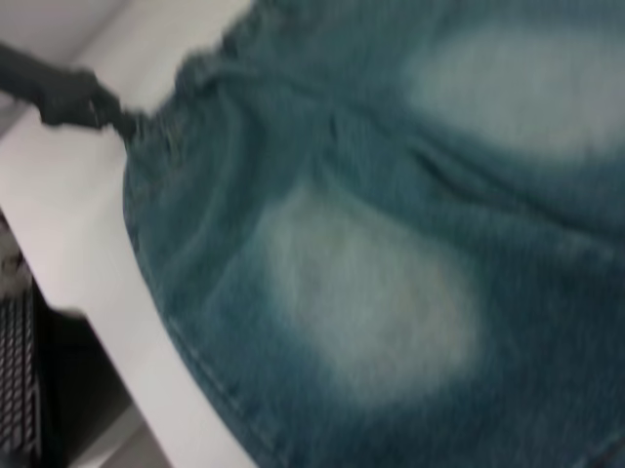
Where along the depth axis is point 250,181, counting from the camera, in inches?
Roughly 17.4 in.
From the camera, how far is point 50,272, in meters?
Roughly 0.551 m.
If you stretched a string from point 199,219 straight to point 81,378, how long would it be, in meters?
Roughly 0.413 m.
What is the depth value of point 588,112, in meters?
Roughly 0.317 m.
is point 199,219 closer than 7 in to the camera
No.
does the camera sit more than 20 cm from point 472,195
Yes.
